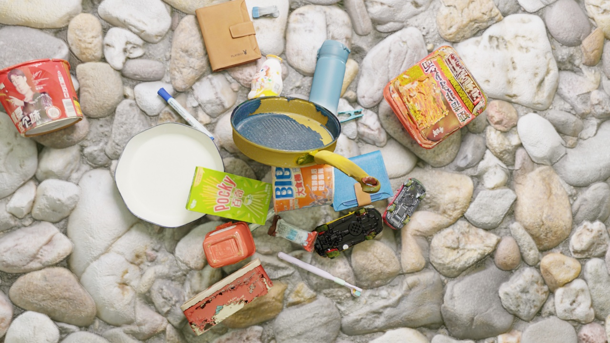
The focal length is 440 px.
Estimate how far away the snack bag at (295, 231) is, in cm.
88.2
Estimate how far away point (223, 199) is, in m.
0.833
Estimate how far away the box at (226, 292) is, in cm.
83.9
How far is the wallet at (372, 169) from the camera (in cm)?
91.3
